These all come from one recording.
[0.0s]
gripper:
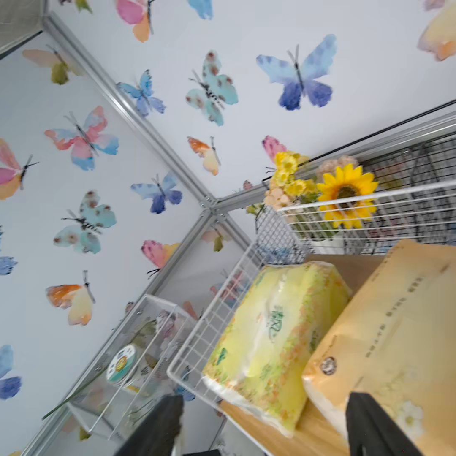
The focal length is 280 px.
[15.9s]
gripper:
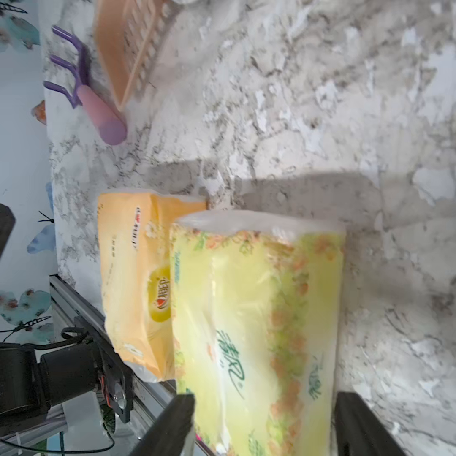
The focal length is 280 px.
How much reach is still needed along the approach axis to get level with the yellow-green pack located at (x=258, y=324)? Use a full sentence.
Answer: The axial distance from the jaws to the yellow-green pack located at (x=258, y=324) is 2.7 cm.
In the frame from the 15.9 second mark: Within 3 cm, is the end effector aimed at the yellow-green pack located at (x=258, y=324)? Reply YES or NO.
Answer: YES
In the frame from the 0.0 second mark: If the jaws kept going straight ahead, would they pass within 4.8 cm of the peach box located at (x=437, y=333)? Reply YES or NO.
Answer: NO
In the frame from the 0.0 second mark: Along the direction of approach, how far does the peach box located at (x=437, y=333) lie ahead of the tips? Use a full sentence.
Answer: The remaining forward travel before the fingers are even with the peach box located at (x=437, y=333) is 5.3 cm.
